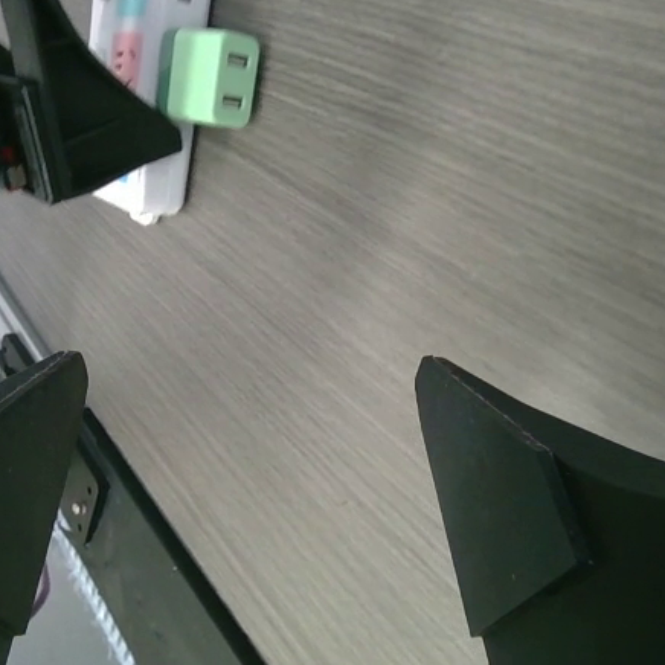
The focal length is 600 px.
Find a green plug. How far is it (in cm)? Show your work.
Position in the image: (206, 84)
Edge pixels: (203, 124), (213, 30)
Size in the image = √((213 - 203)² + (124 - 30)²) = 95 px
Actual size ≈ 4.0 cm
Distance = focal length · actual size / size in the image = 600 · 4.0 / 95 = 25.3 cm
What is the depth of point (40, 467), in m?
0.12
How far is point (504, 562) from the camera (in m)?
0.10
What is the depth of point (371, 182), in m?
0.24
